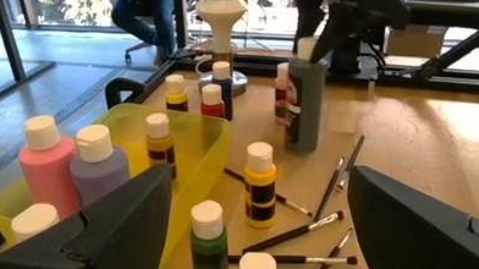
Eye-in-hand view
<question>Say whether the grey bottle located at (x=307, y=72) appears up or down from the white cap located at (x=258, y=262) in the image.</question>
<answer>up</answer>
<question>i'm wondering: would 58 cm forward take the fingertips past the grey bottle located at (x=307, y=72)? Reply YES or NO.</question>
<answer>YES</answer>
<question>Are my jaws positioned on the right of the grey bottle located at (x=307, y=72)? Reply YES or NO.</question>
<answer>NO</answer>
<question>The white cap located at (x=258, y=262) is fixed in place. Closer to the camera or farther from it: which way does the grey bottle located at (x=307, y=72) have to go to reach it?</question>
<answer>closer</answer>
